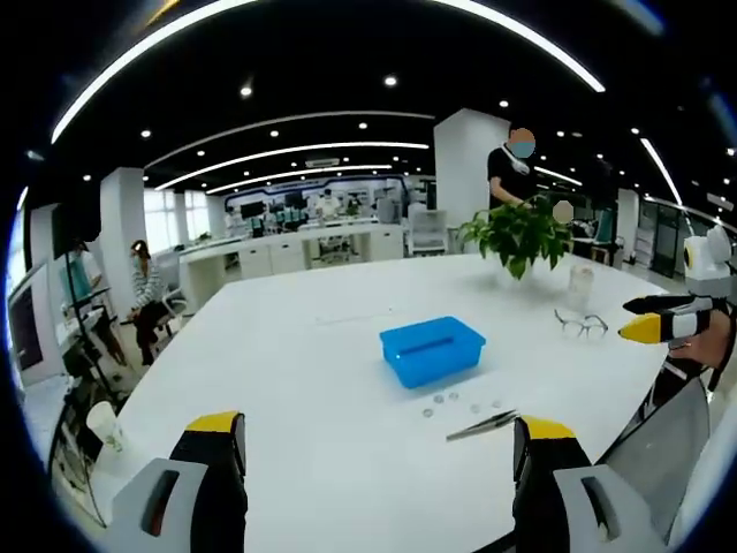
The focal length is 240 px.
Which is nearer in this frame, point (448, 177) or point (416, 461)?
point (416, 461)

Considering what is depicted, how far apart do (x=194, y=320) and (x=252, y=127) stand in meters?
3.56

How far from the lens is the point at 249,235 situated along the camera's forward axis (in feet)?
15.51

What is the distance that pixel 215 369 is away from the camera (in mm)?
422

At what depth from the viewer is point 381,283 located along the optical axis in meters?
0.88

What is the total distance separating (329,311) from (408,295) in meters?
0.25

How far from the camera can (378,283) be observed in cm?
87.6

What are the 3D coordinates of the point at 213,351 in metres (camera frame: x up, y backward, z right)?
(-0.129, -0.485, -0.415)

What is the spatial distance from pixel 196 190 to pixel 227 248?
150.11 inches

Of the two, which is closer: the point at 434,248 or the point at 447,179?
the point at 434,248

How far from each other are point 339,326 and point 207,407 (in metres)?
0.36

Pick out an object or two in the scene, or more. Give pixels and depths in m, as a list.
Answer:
- potted plant (518, 236): 0.599 m
- blue container (443, 366): 0.388 m

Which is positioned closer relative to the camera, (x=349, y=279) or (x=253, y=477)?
(x=253, y=477)

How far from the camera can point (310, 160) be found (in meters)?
4.90

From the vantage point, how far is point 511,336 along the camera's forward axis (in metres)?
0.50

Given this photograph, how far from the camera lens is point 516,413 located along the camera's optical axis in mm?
299

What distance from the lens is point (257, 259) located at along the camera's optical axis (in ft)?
8.16

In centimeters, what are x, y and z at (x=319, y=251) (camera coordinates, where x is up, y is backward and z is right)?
(93.6, -460.8, -123.0)
